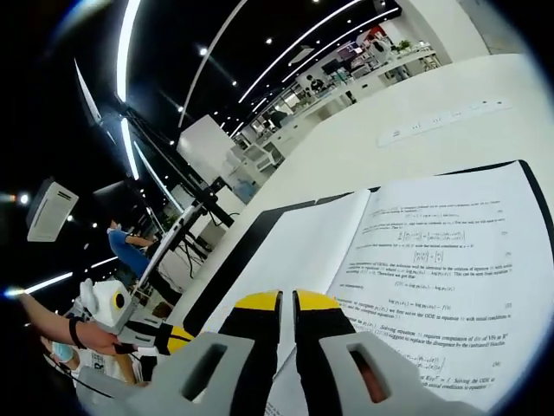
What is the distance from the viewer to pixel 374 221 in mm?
157

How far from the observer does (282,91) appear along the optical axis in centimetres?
478.3

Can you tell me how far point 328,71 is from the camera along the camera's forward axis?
13.567 ft

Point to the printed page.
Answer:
[441,251]

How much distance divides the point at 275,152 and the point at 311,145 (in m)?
2.611

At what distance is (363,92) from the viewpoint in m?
1.597

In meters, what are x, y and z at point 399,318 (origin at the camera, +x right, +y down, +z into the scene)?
(0.070, 0.064, 0.081)

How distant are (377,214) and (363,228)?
0.019 meters

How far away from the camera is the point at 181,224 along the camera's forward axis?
1.291 feet

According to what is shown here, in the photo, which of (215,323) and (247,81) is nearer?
(215,323)

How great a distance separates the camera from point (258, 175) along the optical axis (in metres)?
3.496

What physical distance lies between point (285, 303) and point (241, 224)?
13.55 inches

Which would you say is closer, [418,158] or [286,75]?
[418,158]

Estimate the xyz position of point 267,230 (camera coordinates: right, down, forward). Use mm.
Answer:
(-30, 34, 332)

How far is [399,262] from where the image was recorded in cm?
11.0

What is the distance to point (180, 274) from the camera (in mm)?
1539

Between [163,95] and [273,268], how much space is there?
13.059 ft

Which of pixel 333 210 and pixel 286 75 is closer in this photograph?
pixel 333 210
